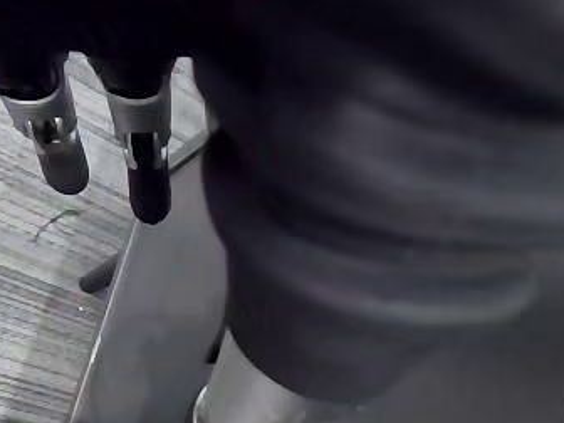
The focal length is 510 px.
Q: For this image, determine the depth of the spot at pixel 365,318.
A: That's 78 millimeters.
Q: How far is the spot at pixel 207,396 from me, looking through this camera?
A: The camera is 121 millimeters from the spot at pixel 207,396.
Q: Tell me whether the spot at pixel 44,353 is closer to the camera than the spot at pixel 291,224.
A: no
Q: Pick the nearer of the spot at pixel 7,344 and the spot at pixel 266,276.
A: The spot at pixel 266,276 is closer to the camera.
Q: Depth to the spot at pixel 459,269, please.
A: The depth is 72 millimeters.
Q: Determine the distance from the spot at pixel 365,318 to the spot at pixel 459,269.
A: 15 millimeters or so.
